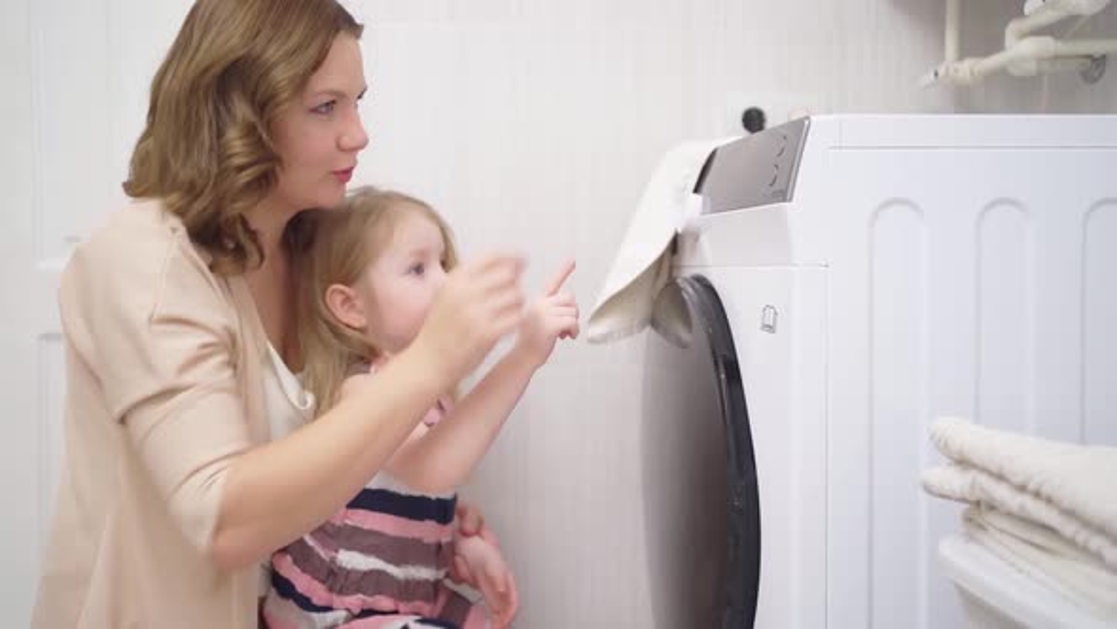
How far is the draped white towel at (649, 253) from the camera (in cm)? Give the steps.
Edges: (734, 138), (588, 340)
Physical size ≈ 29.7 cm
Apparent size = √((734 - 588)² + (340 - 138)²) = 249 px
Focal length ≈ 920 px
Distance = focal length × physical size / apparent size = 920 × 29.7 / 249 = 109.7 cm
